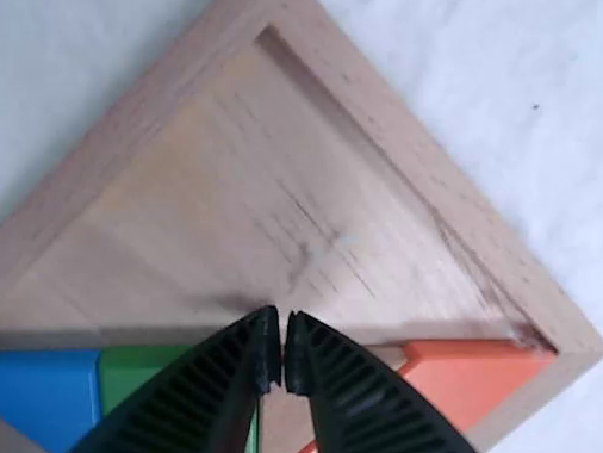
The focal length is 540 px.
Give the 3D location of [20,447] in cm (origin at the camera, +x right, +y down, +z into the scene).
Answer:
(-6.1, 4.8, 11.5)

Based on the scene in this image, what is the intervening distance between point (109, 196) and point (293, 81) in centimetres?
4.4

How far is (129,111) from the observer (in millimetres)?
104

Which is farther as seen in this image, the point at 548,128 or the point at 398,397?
the point at 548,128

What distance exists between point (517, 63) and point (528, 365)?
0.066m

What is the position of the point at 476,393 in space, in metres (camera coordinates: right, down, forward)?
(0.040, 0.039, 0.122)

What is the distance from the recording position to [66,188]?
0.107m

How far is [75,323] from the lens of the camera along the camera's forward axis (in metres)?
0.116

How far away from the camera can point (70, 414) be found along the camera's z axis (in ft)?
0.369

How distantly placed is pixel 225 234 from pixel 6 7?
0.191 feet

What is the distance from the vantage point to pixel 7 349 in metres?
0.115

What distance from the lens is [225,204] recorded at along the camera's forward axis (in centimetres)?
11.3

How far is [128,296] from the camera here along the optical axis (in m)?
0.116

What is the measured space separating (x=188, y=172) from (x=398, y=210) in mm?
45

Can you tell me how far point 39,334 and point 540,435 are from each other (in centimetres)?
12.6

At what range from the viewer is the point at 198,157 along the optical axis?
11.0 cm

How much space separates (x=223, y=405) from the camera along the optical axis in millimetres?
91

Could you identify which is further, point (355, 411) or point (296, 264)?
point (296, 264)

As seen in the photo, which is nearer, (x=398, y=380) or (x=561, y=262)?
(x=398, y=380)

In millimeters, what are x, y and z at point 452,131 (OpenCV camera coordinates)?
(32, -20, 116)

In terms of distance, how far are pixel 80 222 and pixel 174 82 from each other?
0.034m
